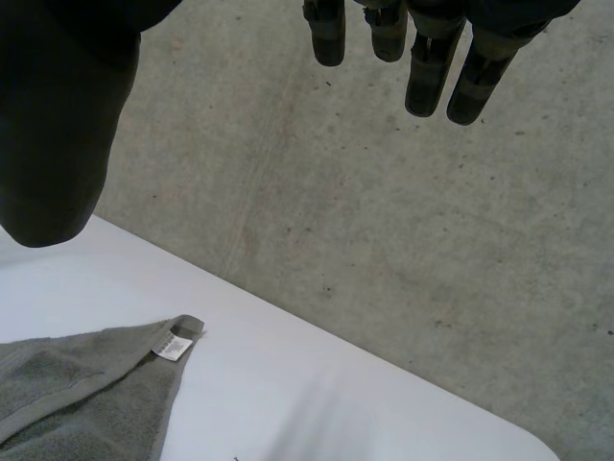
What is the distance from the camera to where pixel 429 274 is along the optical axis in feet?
2.147

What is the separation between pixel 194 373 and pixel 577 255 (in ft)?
1.967

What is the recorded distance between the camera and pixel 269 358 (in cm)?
59.8

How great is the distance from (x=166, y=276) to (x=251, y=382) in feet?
0.941

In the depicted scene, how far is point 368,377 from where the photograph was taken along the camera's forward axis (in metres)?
0.638

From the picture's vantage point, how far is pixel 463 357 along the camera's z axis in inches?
25.76

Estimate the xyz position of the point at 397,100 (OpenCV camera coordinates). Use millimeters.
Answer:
(158, -214, 635)

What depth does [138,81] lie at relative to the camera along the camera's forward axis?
2.585ft

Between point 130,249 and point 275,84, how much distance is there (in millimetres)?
434

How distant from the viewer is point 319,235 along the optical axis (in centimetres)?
70.7

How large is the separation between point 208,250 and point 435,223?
0.447 meters

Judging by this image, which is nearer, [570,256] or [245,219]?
[570,256]

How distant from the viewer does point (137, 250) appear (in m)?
0.772

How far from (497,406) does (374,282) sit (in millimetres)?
297

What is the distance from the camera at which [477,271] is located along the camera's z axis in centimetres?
63.0

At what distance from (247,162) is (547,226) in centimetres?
52.9

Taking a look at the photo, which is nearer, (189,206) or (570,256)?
(570,256)

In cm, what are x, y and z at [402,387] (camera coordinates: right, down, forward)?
(16.8, 27.3, 64.1)

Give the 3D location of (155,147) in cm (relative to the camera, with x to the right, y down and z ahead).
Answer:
(-31.1, -16.8, 79.4)

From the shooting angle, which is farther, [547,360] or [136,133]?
[136,133]

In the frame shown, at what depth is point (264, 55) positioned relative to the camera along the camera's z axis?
697 millimetres
